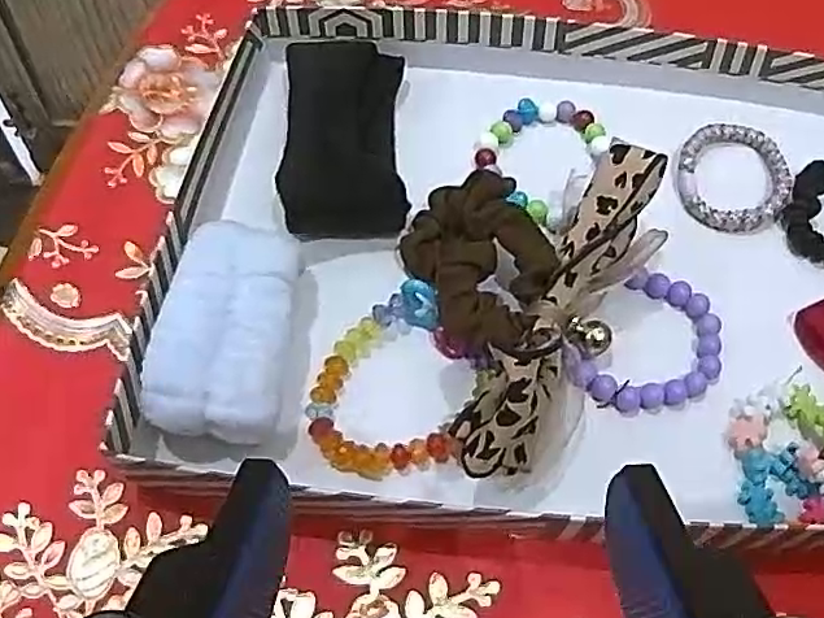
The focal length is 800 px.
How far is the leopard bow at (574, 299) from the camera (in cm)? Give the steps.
Physical span ≈ 13.1 cm
Edge pixels: (476, 477), (655, 153)
Apparent span = √((655 − 476)² + (477 − 153)²) = 370 px
Distance from the camera = focal length × physical span / apparent span = 800 × 13.1 / 370 = 28.3 cm
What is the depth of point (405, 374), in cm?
29.7
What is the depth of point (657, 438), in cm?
28.4
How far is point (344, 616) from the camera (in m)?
0.252
